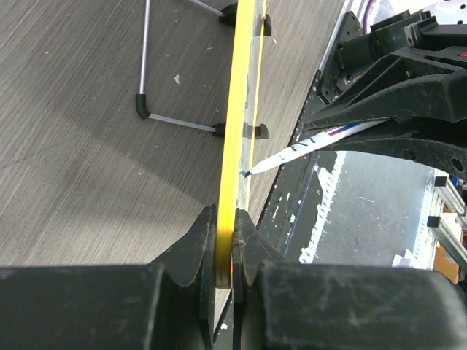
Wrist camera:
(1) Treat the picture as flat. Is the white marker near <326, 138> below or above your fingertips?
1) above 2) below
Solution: 1
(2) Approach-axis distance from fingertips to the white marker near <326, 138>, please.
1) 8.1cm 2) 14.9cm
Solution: 1
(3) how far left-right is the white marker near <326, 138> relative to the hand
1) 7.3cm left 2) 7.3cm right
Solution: 2
